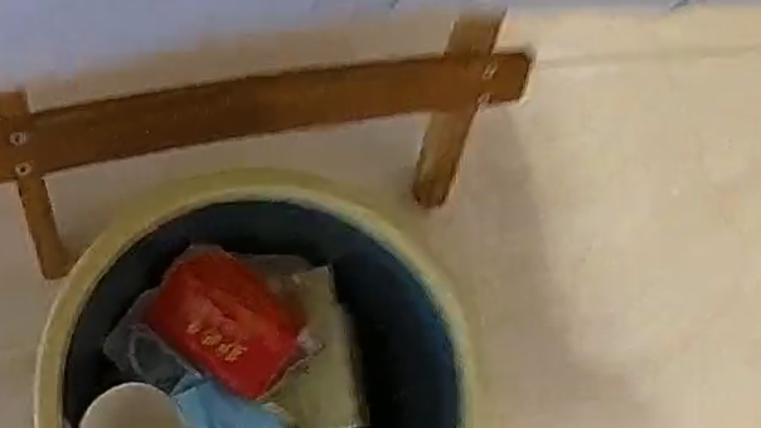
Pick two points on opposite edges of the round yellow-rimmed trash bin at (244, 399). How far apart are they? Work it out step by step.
Actual span ~ 23.5 cm
Edges: (34, 399), (474, 399)
Span in the image = 474 - 34 = 440 px
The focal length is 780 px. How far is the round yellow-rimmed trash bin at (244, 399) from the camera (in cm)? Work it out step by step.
Distance from the camera = focal length * actual span / span in the image = 780 * 23.5 / 440 = 41.7 cm
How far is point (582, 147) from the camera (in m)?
0.735
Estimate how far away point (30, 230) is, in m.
0.565
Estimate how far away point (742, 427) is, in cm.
72.7
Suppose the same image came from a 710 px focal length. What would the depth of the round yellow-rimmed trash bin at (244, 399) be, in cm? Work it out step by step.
Distance from the camera = focal length * actual span / span in the image = 710 * 23.5 / 440 = 37.9 cm
